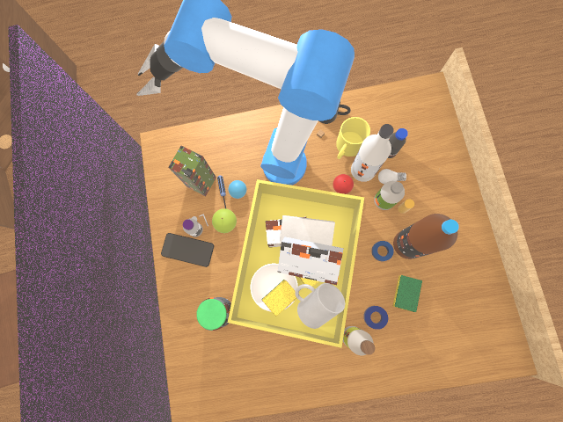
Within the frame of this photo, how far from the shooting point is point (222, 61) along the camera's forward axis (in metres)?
0.744

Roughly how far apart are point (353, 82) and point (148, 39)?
1.224 metres

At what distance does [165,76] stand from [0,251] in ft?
5.852

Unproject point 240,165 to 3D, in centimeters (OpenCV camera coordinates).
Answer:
(-13.2, -14.5, 123.9)

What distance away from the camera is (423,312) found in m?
1.136

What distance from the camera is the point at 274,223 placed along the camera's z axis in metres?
1.113

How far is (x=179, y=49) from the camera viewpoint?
0.751m

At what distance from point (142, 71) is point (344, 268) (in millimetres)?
775

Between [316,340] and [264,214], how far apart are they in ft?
1.317

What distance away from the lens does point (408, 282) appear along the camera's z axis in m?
1.128

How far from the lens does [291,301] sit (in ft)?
3.517

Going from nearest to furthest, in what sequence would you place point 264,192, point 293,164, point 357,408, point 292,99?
point 292,99, point 293,164, point 264,192, point 357,408

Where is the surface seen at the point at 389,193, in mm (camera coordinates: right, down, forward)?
(290, -47, 1086)

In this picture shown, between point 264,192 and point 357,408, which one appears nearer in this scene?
point 264,192

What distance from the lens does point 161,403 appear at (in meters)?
1.144

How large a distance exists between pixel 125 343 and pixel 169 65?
0.692 meters

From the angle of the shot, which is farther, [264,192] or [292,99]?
[264,192]

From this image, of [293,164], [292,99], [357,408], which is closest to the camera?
[292,99]

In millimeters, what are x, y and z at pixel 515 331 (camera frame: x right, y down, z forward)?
(634, 330, 1122)

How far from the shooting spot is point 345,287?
42.58 inches

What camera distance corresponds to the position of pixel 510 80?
2141 millimetres

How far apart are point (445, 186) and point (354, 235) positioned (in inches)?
13.71
